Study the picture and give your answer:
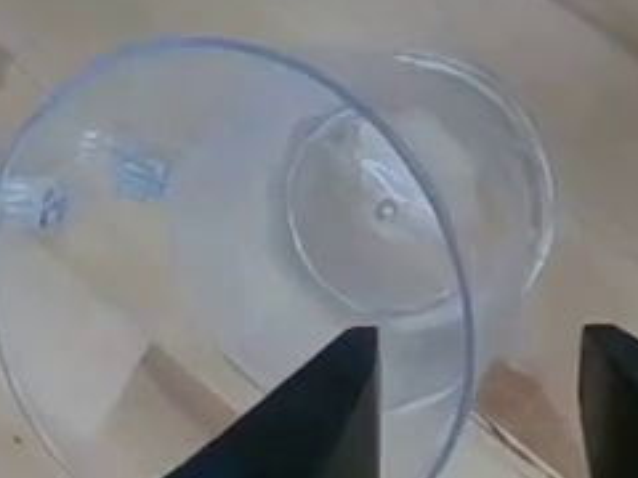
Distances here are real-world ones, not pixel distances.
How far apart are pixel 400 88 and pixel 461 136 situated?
0.056 feet

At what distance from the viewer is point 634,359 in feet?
0.297

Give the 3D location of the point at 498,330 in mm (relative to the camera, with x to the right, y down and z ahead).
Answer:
(40, 20, 189)

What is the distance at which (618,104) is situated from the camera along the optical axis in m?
0.168

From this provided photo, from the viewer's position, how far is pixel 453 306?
19.2 cm

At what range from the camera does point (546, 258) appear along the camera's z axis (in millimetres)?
181

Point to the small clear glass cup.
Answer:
[237,277]

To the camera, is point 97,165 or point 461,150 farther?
point 97,165

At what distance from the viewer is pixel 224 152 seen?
20.6 centimetres

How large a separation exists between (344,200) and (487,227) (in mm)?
33

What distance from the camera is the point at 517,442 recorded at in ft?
0.636

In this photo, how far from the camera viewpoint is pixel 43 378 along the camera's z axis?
0.244m

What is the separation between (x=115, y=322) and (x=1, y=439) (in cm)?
5.7

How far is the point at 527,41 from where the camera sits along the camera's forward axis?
0.564 ft

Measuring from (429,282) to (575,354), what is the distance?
0.117 ft

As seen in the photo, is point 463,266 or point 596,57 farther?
point 463,266

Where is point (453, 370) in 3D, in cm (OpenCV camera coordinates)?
(3.1, 3.0, 19.5)

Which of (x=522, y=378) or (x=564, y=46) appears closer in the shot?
(x=564, y=46)
